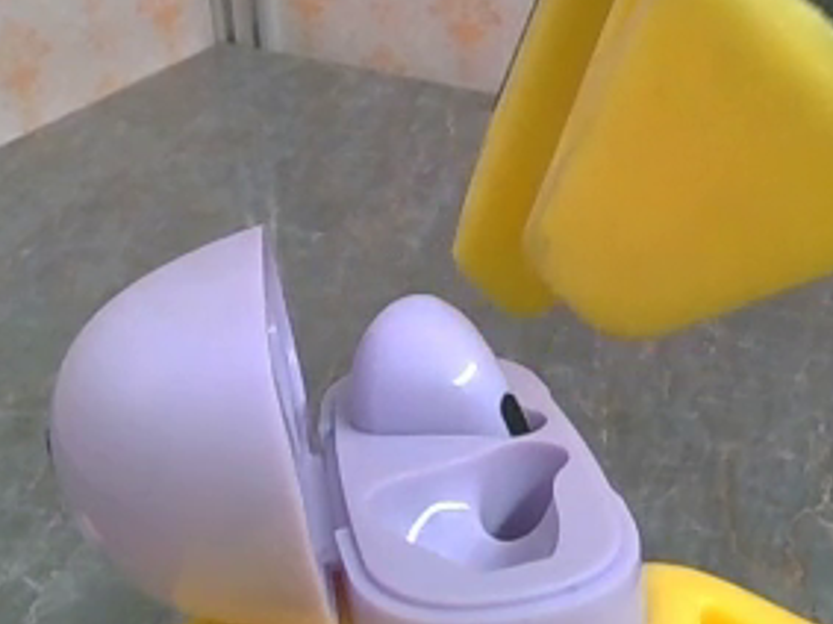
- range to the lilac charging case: 8 centimeters.
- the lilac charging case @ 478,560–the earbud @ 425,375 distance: 2 centimeters.
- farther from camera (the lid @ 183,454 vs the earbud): The earbud.
